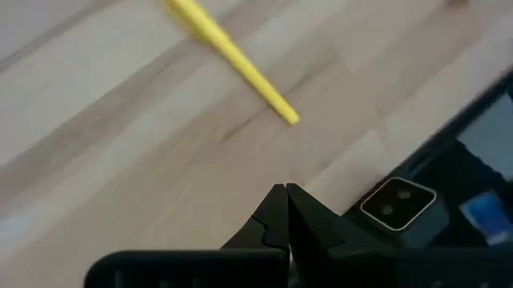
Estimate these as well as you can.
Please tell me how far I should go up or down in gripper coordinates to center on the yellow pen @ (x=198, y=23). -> 7.4 cm up
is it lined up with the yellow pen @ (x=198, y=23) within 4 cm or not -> no
